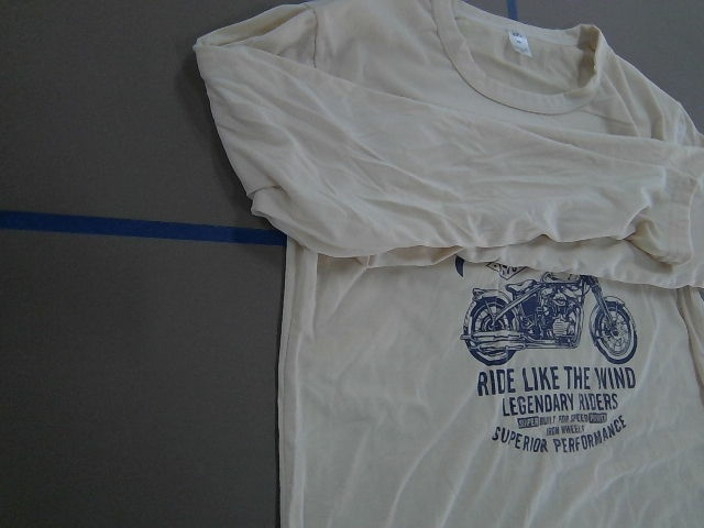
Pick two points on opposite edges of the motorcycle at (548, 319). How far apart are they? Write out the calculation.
Physical span ~ 5.9 cm
Endpoints: (548, 273), (549, 348)
Span in pixels = sqrt((549 - 548)**2 + (348 - 273)**2) = 75 px
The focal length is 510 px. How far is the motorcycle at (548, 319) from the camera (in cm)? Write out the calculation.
Depth = focal length * physical span / span in pixels = 510 * 5.9 / 75 = 40.1 cm
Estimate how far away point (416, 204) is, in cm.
36.0
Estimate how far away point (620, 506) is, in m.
0.385
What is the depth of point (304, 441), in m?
0.304
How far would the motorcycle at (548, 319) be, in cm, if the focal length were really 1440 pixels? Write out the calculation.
Depth = focal length * physical span / span in pixels = 1440 * 5.9 / 75 = 113.3 cm
